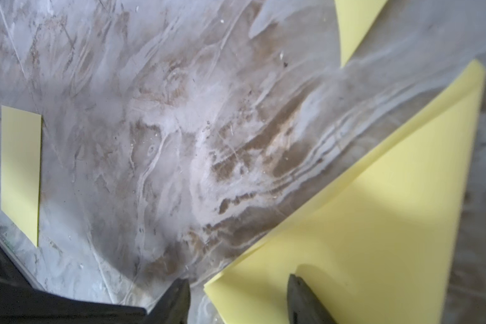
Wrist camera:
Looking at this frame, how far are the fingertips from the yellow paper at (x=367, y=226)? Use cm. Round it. 6 cm
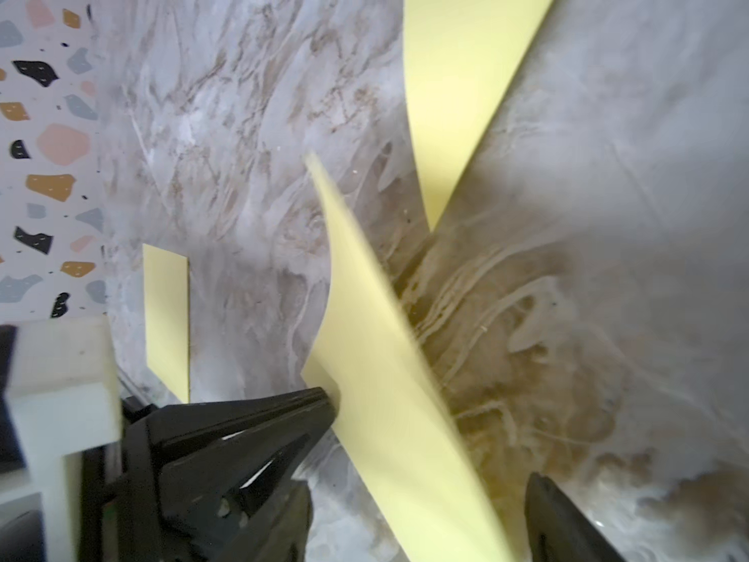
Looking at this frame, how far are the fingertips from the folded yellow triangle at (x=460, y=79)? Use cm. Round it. 13 cm
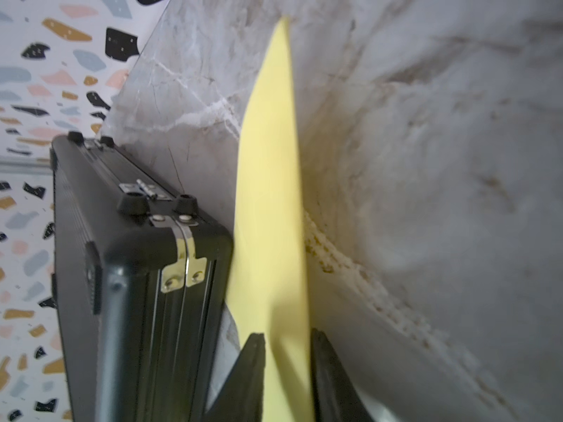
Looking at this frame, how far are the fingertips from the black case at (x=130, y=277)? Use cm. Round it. 7 cm
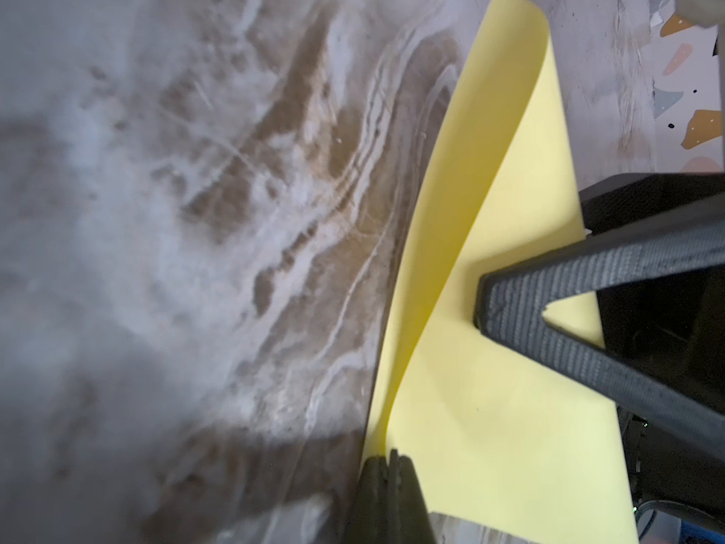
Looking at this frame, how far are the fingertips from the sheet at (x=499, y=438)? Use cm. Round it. 3 cm
